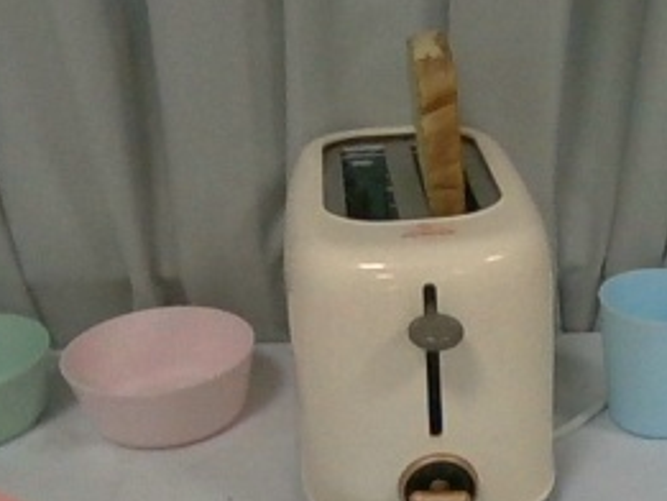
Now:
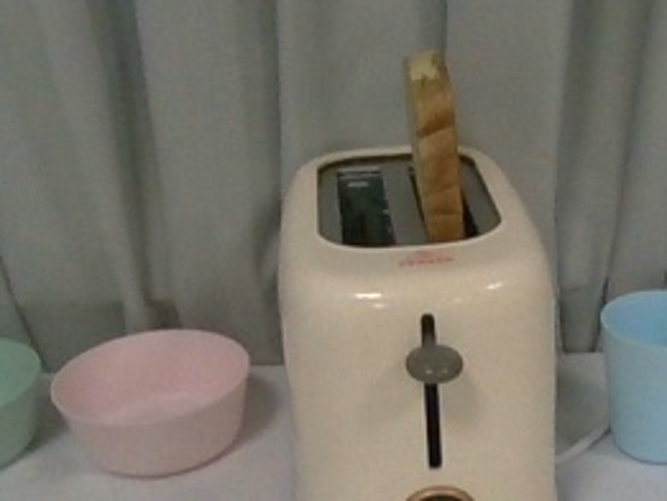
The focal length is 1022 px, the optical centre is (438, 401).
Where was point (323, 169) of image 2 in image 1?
[327, 148]
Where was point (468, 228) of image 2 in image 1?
[470, 204]
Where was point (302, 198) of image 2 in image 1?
[307, 174]
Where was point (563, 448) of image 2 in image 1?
[561, 422]
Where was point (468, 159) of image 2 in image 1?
[470, 139]
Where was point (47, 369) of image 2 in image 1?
[55, 344]
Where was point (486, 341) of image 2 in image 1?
[487, 311]
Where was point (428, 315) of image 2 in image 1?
[429, 285]
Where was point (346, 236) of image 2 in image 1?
[350, 210]
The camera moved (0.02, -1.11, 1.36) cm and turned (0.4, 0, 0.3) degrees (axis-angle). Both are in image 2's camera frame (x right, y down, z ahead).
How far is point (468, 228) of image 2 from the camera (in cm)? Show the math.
Match in image 1: (470, 204)
Lens distortion: small
With the camera's turn undone = (470, 204) rotated by (-0.4, 0, -0.3) degrees = (469, 211)
Shift in y = 211 - 228 = -17 px
Pixels from centre = 211 - 401 = -190 px
Depth = (focal length * move down - pixels from centre * move ahead) / shift = (1022 * (-1.11) - (-190) * 1.36) / (-17) = (-1134.42 - (-258.4)) / (-17) = -876.02 / (-17) = 51.5 cm
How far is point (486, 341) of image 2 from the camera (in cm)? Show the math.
Match in image 1: (487, 311)
Lens distortion: small
With the camera's turn undone = (487, 311) rotated by (-0.4, 0, -0.3) degrees = (487, 318)
Shift in y = 318 - 341 = -23 px
Pixels from centre = 318 - 401 = -83 px
Depth = (focal length * move down - pixels from centre * move ahead) / shift = (1022 * (-1.11) - (-83) * 1.36) / (-23) = (-1134.42 - (-112.88)) / (-23) = -1021.54 / (-23) = 44.4 cm
